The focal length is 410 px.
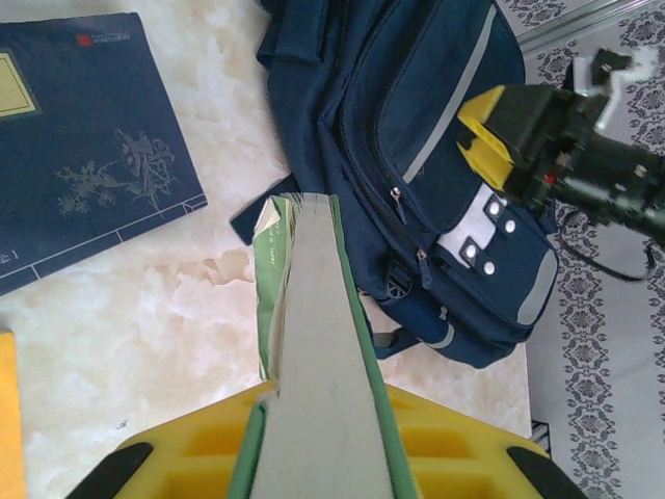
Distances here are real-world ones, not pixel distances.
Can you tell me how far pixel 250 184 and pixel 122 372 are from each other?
0.557 feet

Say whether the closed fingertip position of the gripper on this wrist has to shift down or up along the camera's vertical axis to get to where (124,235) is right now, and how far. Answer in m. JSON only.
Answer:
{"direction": "up", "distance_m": 0.045}

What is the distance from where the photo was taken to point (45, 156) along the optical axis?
23.0cm

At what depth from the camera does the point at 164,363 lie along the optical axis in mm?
276

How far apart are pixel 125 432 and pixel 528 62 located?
35.85 inches

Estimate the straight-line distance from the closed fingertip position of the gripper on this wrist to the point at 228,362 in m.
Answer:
0.233

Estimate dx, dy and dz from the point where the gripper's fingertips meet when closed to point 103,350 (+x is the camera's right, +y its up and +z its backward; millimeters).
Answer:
(-138, -26, -157)

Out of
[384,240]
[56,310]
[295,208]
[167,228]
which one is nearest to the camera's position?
[295,208]

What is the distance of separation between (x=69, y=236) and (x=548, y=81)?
85.7 cm

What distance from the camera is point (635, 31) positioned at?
683mm

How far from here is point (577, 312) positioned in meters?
0.723

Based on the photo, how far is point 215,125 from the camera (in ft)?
1.052

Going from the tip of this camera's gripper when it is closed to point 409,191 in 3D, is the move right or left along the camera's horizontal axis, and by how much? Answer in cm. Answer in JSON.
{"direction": "right", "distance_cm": 7.4}

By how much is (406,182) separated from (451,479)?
0.319 meters

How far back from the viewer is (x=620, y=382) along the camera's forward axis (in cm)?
67.2

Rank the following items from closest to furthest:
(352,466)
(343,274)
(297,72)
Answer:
(352,466) < (343,274) < (297,72)

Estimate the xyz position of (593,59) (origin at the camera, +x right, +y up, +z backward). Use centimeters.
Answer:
(21.7, 15.6, -32.7)

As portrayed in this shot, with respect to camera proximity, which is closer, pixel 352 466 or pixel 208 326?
pixel 352 466

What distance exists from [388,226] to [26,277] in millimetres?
275

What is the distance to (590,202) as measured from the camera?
0.304 meters

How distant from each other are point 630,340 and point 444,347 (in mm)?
448

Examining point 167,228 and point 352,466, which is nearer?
point 352,466

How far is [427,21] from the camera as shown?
0.357 meters

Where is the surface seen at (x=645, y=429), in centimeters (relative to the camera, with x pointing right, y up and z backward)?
(51.2, -28.3, -64.7)

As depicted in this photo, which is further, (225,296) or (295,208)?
(225,296)

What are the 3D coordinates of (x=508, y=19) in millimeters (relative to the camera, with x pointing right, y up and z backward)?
(336, 429, -743)

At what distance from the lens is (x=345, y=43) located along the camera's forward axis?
33.7 centimetres
